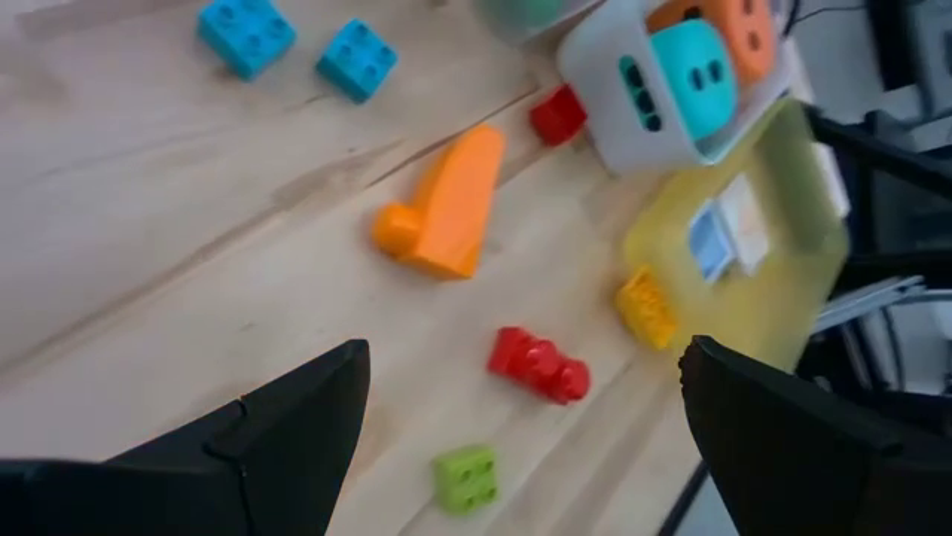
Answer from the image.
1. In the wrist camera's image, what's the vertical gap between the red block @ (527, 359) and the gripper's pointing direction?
Offset is 10 centimetres down.
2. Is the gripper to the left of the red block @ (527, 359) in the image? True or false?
True
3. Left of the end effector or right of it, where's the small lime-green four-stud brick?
The answer is left.
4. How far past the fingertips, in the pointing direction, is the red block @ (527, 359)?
17 centimetres.
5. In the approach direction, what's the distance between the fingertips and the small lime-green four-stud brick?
Estimated 13 centimetres.
